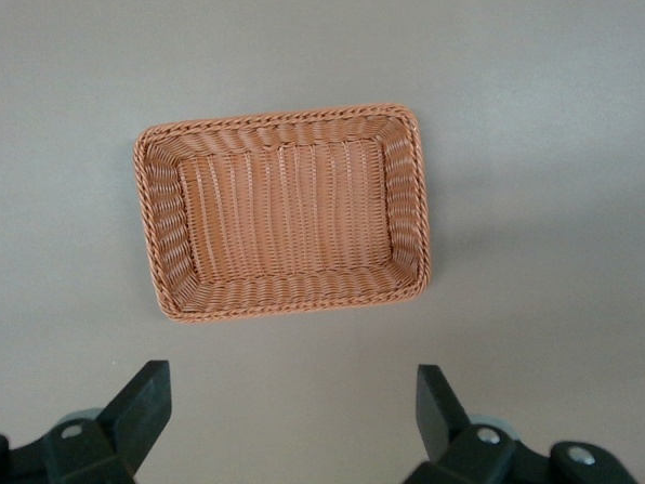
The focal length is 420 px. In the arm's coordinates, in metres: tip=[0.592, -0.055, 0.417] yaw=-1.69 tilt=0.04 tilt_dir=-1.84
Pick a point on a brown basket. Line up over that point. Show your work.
Brown basket: pixel (415, 212)
Where the gripper would land: (302, 245)
Offset right in the image ≈ 0.143 m
Offset up in the image ≈ 0.045 m
Image right, in the arm's axes = (cos(yaw), sin(yaw)) = (cos(-1.69), sin(-1.69)) = (-0.119, -0.993)
Image up, in the arm's axes = (-sin(yaw), cos(yaw)) = (0.993, -0.119)
Move = offset right × image right + offset up × image up = 0.143 × (-0.119, -0.993) + 0.045 × (0.993, -0.119) = (0.028, -0.147) m
Target = tip + move = (0.592, -0.055) + (0.028, -0.147) = (0.620, -0.202) m
Distance to move = √(0.028² + (-0.147)²) = 0.150 m
Lined up before the move (within 0.02 m)? 0.150 ≥ 0.02, so no
